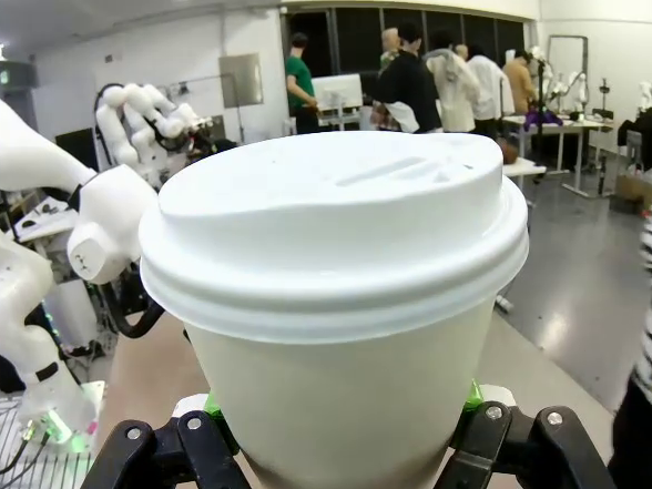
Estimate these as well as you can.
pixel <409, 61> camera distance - 2.79 meters
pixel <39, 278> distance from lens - 0.67 meters
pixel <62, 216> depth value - 2.04 meters
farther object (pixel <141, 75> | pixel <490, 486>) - pixel <141, 75>
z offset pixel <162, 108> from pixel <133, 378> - 1.59 meters
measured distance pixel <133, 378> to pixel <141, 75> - 5.93 meters
